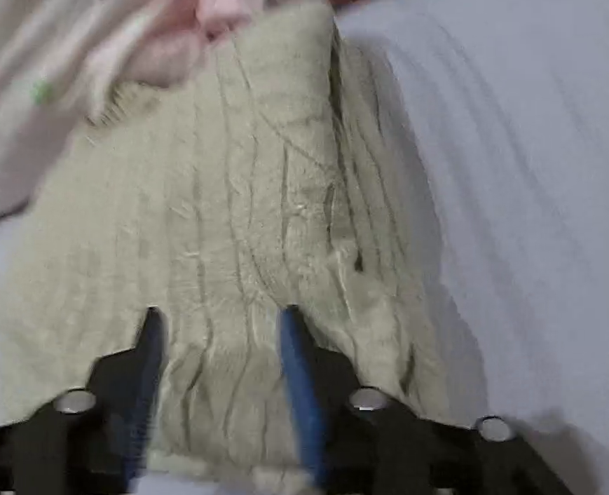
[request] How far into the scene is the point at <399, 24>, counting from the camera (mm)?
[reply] 218 millimeters.
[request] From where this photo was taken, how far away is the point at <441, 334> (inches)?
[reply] 5.9 inches.
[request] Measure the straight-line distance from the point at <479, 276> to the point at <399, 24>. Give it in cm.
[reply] 15.2 centimeters.
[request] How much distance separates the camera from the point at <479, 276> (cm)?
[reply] 15.0 centimeters.
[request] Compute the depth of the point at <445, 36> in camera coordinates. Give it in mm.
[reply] 198 millimeters.
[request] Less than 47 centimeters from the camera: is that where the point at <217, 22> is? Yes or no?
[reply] Yes.
